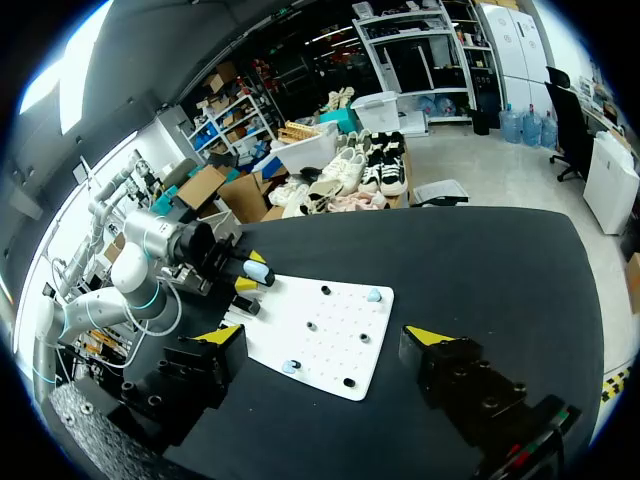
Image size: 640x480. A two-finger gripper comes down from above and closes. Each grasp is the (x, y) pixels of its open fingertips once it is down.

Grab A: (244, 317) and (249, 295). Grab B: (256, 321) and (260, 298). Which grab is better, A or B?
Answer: B

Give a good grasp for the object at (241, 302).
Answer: [[233, 310], [269, 306]]

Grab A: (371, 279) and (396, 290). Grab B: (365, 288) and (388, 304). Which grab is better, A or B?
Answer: B

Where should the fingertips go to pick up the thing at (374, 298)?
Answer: [[368, 287], [383, 306]]

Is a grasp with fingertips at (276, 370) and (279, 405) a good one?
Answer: No

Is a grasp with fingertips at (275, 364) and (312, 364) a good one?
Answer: Yes

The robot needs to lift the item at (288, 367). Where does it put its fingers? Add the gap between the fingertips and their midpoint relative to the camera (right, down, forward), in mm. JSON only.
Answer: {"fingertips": [[291, 390], [295, 346]], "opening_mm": 65, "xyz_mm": [-42, 158, 252]}

